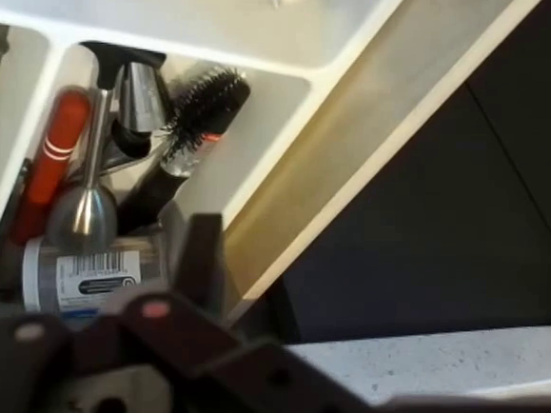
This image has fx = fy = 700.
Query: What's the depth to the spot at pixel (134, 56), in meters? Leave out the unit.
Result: 0.312
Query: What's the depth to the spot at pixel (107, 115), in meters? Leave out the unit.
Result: 0.337
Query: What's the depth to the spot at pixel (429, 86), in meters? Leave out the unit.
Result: 0.268
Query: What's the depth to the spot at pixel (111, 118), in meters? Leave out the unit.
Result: 0.348
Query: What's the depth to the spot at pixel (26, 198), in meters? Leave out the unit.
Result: 0.372
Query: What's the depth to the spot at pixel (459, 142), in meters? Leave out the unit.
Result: 0.597
